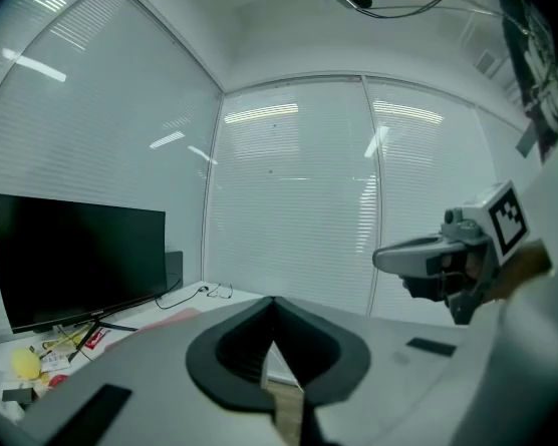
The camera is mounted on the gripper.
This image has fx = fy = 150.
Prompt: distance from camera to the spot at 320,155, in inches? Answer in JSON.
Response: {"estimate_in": 35.3}

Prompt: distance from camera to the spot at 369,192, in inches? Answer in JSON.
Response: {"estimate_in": 32.6}

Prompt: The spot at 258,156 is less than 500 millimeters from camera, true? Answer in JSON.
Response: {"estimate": false}

